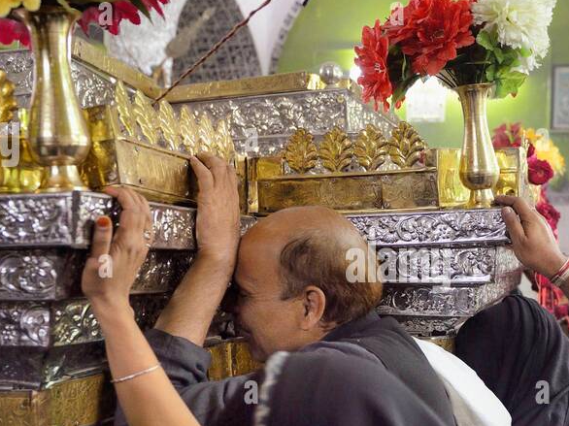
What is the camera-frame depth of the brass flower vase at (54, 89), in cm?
97.8
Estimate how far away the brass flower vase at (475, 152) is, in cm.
157.1
